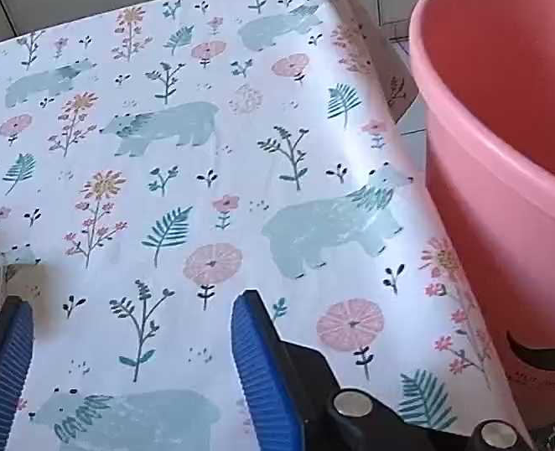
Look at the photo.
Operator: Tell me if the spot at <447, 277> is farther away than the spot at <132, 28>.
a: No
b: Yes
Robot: a
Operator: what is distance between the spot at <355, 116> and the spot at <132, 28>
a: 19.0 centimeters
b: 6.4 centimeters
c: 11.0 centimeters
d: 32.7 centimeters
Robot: a
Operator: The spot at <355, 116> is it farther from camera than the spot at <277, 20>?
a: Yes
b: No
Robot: b
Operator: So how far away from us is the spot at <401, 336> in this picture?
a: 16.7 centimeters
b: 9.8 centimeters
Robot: a
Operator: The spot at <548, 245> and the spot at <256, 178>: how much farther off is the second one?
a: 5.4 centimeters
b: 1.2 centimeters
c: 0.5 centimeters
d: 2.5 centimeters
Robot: a
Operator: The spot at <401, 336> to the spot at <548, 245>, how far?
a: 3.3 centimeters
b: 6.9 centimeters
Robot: b
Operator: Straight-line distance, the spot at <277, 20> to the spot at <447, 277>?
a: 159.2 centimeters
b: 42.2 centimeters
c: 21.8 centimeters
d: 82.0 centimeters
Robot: c
